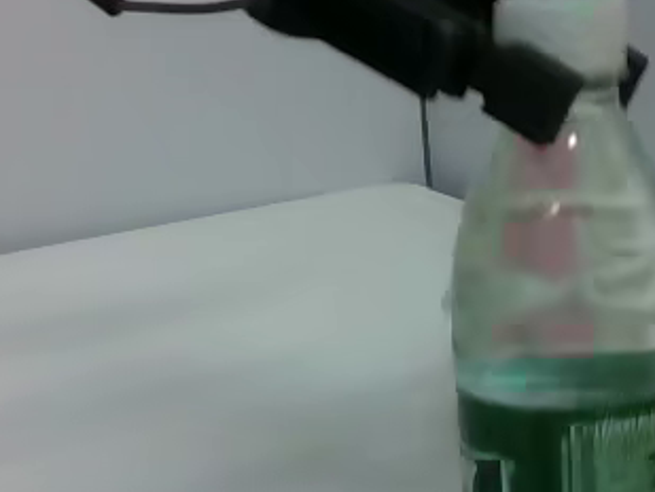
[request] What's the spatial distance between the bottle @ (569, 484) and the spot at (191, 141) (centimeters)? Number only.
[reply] 62.0
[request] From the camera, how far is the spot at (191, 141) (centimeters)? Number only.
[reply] 89.4
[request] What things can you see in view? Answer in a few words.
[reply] A bottle, a black gripper, a white surface and a pale wall.
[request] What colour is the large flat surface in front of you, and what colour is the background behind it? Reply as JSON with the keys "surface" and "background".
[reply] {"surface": "white", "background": "light grey"}
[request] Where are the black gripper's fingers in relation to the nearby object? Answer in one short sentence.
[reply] The black gripper's fingers are around the neck of the bottle, just under its cap.
